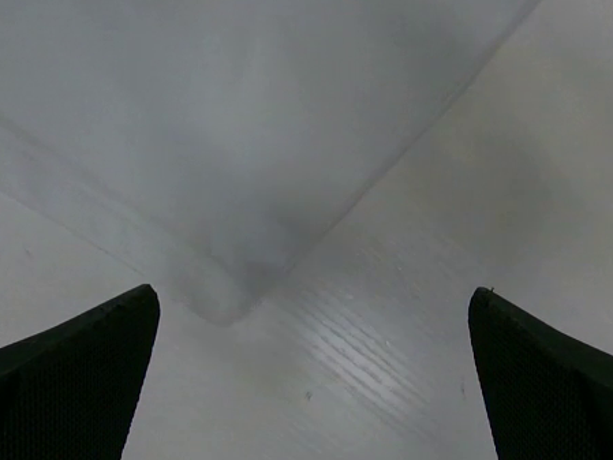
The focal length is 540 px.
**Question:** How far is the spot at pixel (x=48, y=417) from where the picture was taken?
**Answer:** 0.094 m

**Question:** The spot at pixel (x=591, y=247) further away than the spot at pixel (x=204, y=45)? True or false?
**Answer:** true

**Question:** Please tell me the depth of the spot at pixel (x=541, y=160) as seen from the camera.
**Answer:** 0.200 m

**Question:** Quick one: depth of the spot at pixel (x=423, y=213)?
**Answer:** 0.208 m

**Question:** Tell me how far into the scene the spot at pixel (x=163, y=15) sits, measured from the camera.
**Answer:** 0.179 m

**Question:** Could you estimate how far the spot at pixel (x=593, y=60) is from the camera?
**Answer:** 0.185 m

